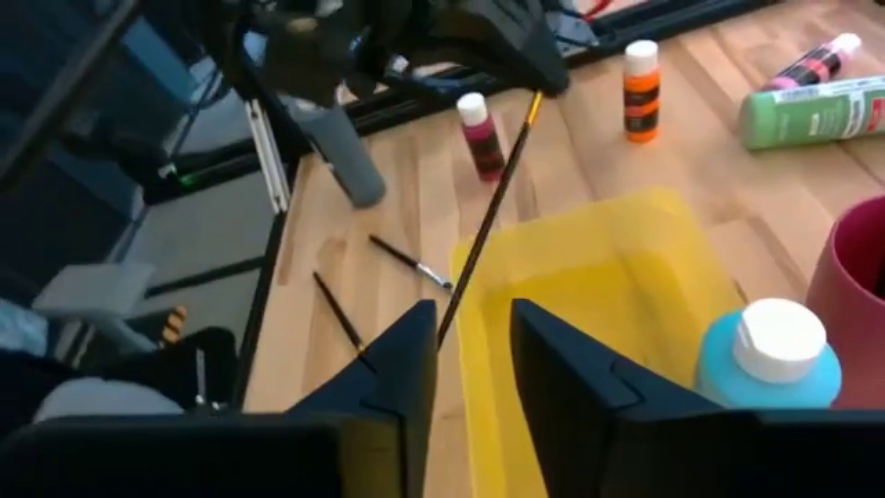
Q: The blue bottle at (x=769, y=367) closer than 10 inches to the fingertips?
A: yes
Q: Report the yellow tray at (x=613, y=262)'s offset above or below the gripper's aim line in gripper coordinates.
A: It's 0.098 metres down.
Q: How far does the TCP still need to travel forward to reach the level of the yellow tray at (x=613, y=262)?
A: About 0.271 metres, forward only.
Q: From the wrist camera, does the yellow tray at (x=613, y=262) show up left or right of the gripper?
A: Right.
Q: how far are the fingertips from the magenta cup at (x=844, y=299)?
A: Roughly 0.211 metres.
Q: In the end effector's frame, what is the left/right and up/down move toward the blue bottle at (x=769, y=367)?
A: It's 0.114 metres right and 0.047 metres down.
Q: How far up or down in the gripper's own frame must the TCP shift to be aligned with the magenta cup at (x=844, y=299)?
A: The gripper should go 0.044 metres down.
